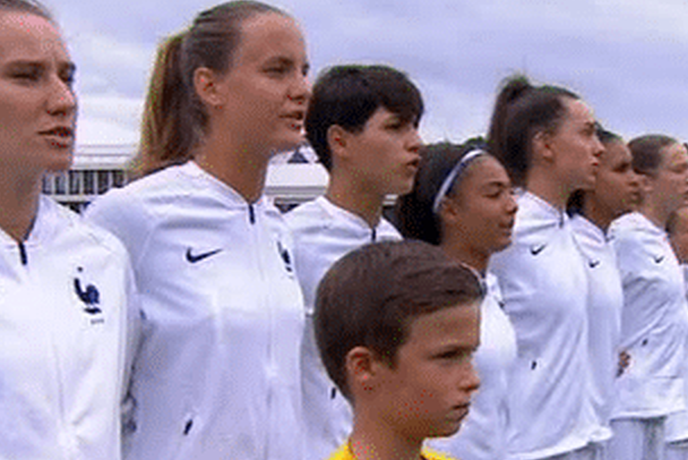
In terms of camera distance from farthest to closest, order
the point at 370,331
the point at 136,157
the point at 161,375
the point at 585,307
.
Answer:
the point at 585,307, the point at 136,157, the point at 161,375, the point at 370,331

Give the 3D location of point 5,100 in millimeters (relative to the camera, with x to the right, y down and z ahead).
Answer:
(-610, -231, 2093)

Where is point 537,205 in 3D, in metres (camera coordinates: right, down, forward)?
(0.71, -0.09, 4.19)

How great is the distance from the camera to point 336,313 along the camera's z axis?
2.21 meters

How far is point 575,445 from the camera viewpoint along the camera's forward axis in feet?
13.0

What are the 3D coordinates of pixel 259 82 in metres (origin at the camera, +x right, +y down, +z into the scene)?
(-0.20, -0.35, 2.80)

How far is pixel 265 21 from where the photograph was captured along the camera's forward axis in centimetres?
283

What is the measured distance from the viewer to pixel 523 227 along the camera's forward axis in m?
4.10

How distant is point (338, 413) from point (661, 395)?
2.23 m

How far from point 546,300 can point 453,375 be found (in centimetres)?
194

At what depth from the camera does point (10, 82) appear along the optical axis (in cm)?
211

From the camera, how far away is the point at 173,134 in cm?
303

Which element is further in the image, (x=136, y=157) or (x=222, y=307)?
(x=136, y=157)

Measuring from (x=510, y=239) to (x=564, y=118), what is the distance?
0.71 meters

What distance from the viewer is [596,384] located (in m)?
4.28

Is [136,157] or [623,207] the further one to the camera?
[623,207]

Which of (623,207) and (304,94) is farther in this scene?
(623,207)

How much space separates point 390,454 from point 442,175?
5.55 ft

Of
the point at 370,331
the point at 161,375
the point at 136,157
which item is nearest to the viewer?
the point at 370,331

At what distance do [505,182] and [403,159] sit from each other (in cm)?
44

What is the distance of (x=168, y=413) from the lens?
2.56m

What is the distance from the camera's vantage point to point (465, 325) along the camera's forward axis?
2.15 m
